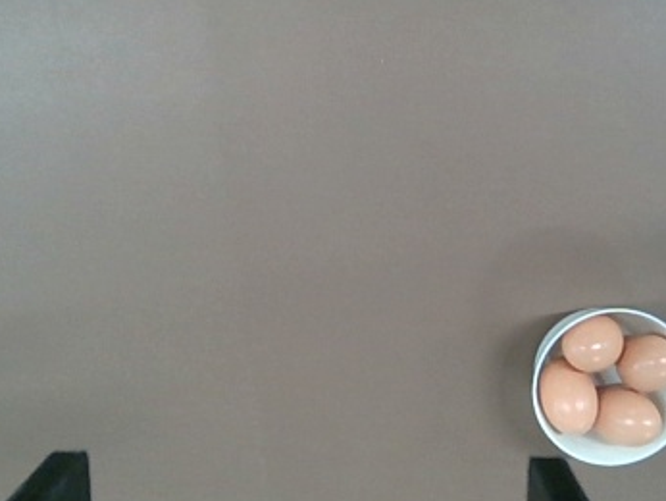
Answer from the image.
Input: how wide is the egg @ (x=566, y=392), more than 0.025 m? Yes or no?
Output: yes
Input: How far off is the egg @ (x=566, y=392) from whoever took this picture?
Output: around 540 mm
